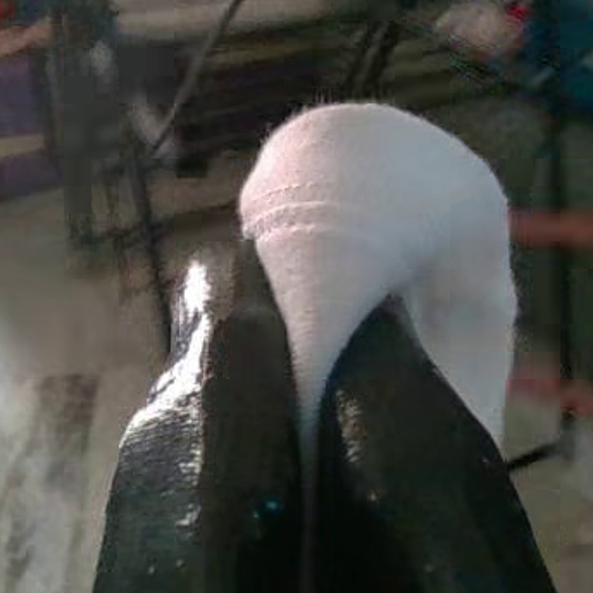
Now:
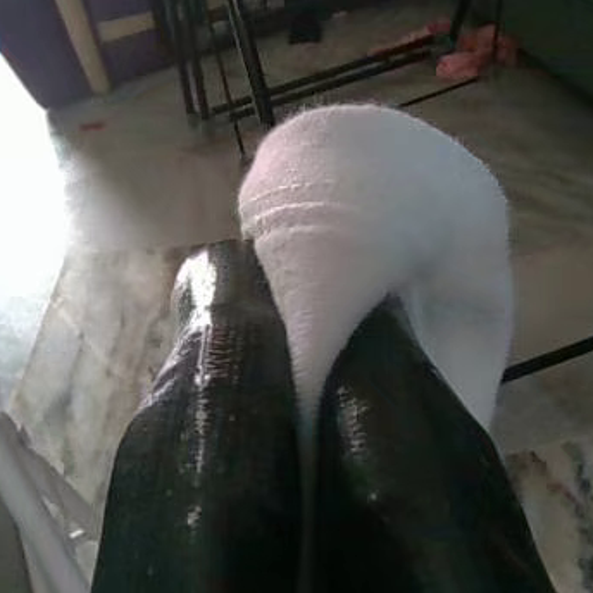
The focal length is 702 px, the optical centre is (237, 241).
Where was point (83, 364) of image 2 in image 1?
out of view
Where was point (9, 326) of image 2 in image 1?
out of view
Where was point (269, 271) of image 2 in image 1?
on the gripper
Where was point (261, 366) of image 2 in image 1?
on the gripper
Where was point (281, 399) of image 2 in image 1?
on the gripper
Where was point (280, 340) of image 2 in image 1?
on the gripper
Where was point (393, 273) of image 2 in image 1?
on the gripper
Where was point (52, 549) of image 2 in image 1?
out of view
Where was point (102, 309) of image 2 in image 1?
out of view
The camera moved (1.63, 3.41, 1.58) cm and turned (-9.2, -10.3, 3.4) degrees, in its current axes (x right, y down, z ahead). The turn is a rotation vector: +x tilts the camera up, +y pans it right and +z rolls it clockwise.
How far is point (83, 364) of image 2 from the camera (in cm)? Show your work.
Match in image 1: out of view, so can't triangulate
Depth ≈ 108.3 cm
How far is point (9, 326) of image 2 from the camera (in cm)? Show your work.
Match in image 1: out of view, so can't triangulate
Depth ≈ 116.9 cm
